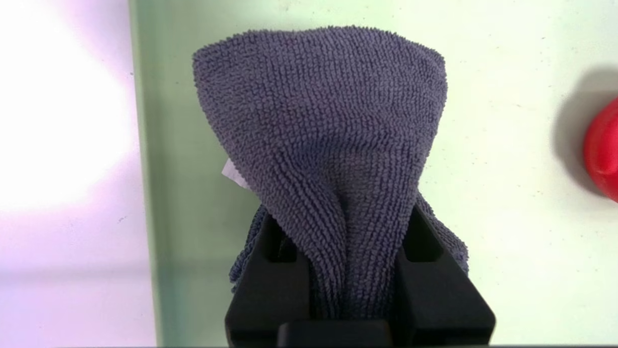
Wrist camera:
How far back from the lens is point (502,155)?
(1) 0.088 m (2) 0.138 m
(2)
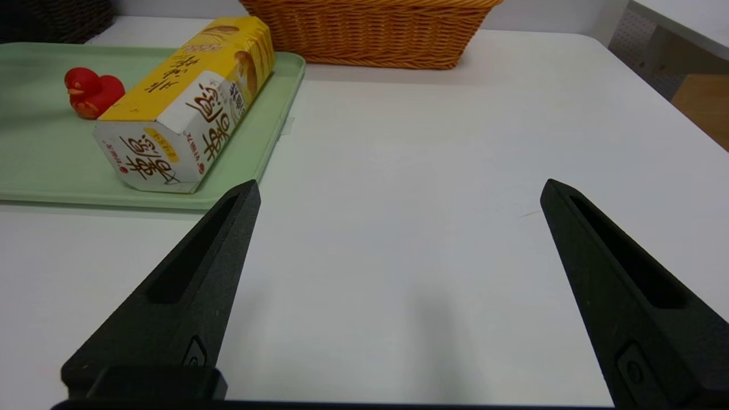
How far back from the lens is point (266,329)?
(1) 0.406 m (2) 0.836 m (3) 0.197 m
(3)
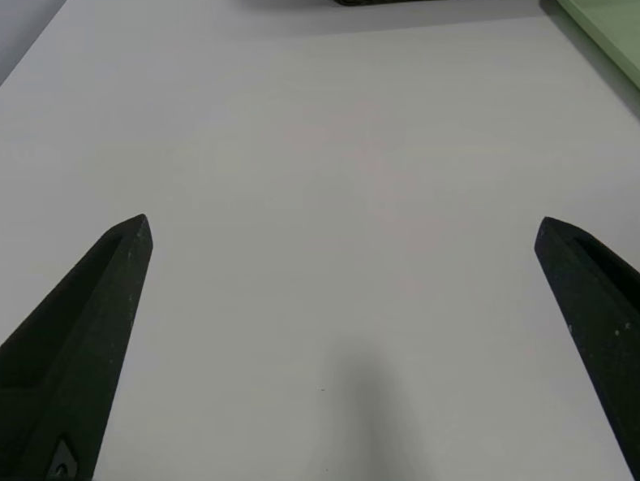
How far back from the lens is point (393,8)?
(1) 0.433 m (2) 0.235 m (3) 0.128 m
(1)
